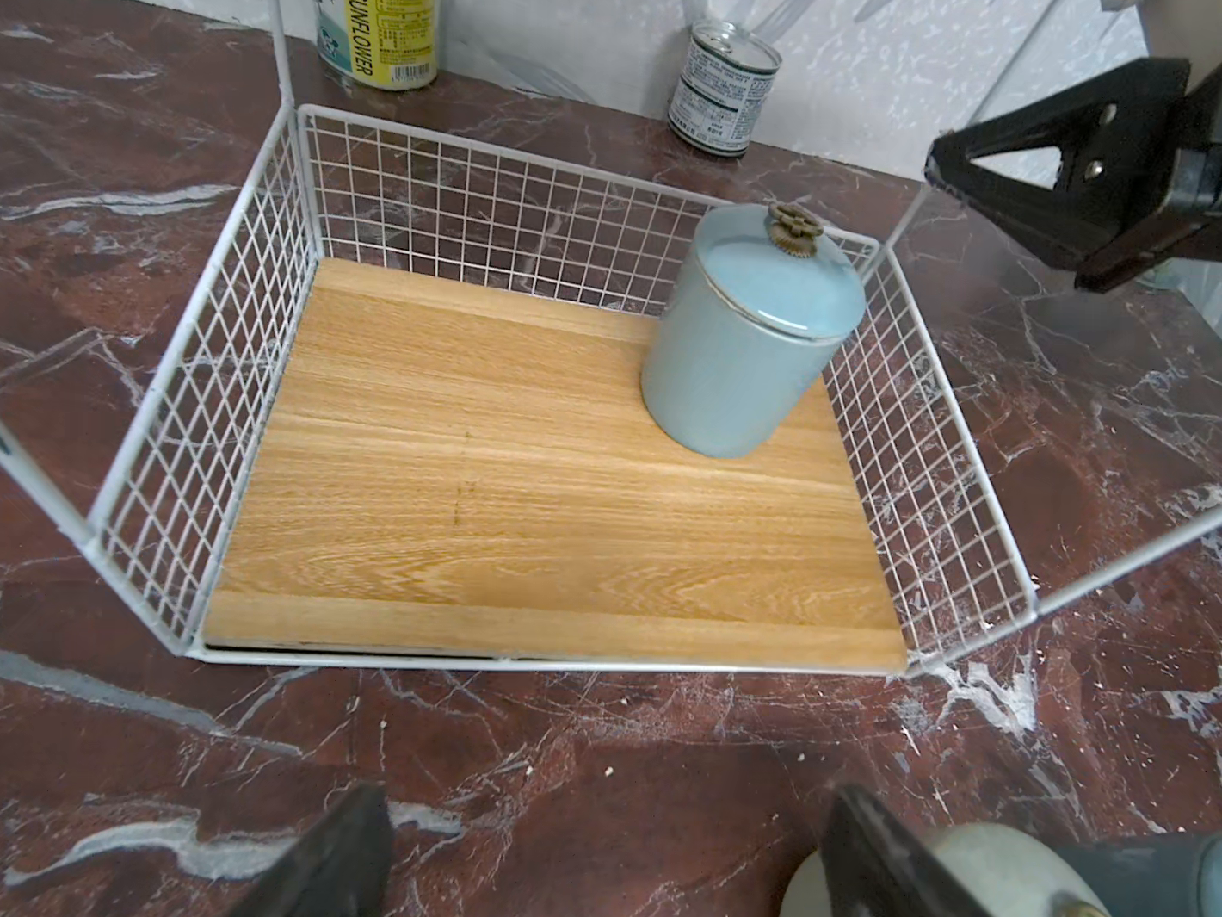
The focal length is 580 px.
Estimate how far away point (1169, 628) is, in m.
0.345
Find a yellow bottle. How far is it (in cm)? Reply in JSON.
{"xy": [381, 24], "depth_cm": 37.5}
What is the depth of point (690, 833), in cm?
21.9
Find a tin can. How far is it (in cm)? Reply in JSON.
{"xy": [722, 87], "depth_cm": 44.3}
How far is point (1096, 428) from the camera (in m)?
0.433
